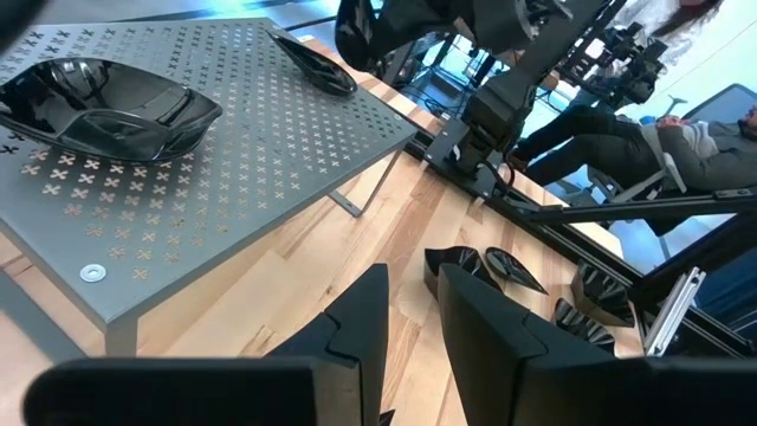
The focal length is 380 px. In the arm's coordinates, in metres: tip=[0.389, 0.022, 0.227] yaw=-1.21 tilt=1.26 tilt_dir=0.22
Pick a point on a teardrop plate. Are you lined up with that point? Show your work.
Teardrop plate: pixel (314, 64)
Spot straight below the gripper: (318, 419)
Error right in the picture ≈ -0.055 m
Error up in the picture ≈ 0.300 m
Picture right, in the arm's axes = (cos(yaw), sin(yaw)) = (cos(-1.21), sin(-1.21)) = (0.353, -0.936)
Picture up, in the arm's axes = (-sin(yaw), cos(yaw)) = (0.936, 0.353)
Move = error right · picture right + error up · picture up = -0.055 · (0.353, -0.936) + 0.300 · (0.936, 0.353) = (0.261, 0.157) m
Goal = tip + move = (0.389, 0.022) + (0.261, 0.157) = (0.650, 0.179) m
Distance to move = √(0.261² + 0.157²) = 0.305 m
Lined up (within 0.02 m)? 0.305 ≥ 0.02, so no
